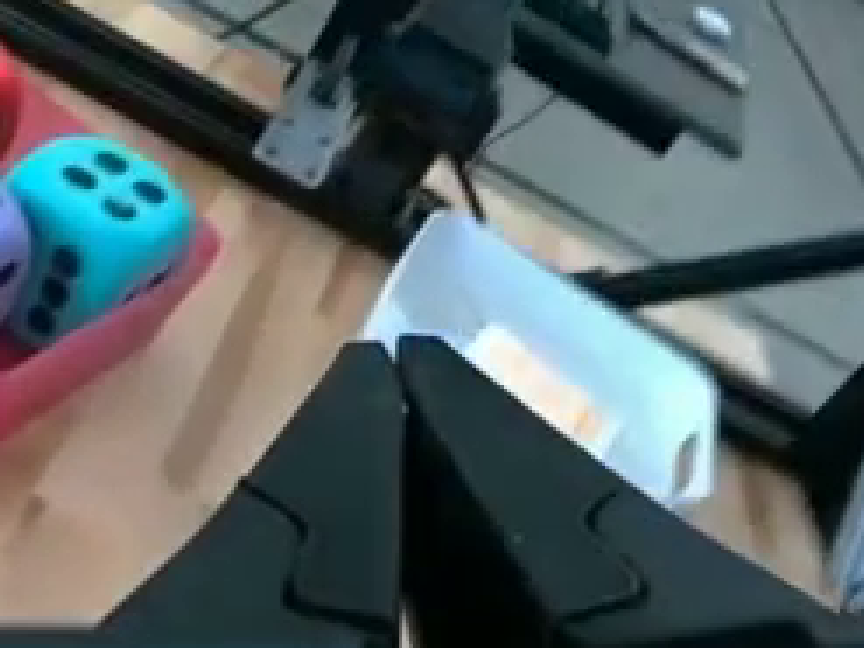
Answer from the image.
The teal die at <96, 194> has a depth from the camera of 53cm.
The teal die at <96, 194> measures 7cm across.
